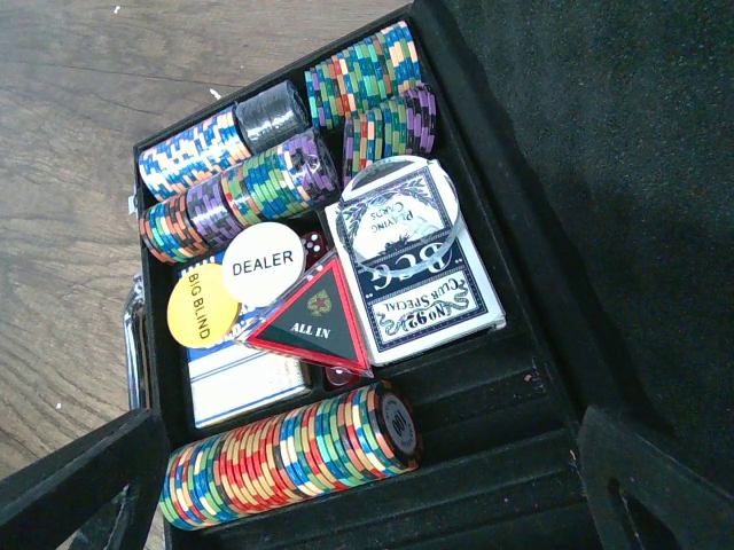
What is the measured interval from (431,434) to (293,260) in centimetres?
11.0

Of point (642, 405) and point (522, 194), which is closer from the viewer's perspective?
point (642, 405)

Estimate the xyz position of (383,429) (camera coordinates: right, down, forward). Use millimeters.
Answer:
(8, 63, 183)

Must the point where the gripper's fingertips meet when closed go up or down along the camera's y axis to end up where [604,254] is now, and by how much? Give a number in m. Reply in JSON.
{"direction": "up", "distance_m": 0.042}

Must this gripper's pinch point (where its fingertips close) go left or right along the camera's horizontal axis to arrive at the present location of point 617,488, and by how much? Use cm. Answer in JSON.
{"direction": "right", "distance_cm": 4.4}

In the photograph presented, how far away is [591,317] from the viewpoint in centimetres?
17.1

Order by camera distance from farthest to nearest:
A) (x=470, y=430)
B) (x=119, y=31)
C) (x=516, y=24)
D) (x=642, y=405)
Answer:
1. (x=119, y=31)
2. (x=470, y=430)
3. (x=516, y=24)
4. (x=642, y=405)

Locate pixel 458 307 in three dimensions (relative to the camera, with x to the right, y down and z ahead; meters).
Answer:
(0.042, 0.015, 0.202)

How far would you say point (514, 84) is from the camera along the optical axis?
0.20m

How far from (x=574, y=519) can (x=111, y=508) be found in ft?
0.57

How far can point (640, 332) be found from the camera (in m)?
0.16

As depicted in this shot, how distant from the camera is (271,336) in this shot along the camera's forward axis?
0.717 feet

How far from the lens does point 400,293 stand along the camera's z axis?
0.21 m

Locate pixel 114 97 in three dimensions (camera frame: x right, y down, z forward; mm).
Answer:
(-215, -152, 380)

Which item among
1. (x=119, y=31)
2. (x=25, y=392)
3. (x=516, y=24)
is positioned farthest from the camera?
(x=119, y=31)

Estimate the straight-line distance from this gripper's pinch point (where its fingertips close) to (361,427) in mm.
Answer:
93

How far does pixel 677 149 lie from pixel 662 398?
0.280ft

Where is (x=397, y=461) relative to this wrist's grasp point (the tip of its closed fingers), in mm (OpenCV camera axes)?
(12, 41, 86)

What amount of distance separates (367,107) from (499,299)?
0.13 metres

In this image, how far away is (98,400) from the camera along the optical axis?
0.948ft

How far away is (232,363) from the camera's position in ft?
0.76

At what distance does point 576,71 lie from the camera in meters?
0.16

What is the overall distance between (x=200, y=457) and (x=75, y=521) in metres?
0.15

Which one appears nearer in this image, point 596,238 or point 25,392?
point 596,238

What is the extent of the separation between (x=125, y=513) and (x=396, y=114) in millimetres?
203

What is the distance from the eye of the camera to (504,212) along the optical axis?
20.0cm

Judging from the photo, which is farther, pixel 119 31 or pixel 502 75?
pixel 119 31
